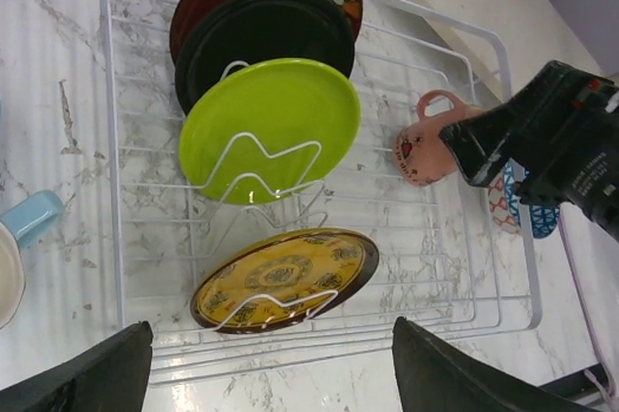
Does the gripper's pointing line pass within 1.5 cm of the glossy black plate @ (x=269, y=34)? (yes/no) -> no
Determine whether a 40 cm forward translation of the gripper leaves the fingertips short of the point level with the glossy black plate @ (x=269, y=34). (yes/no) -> no
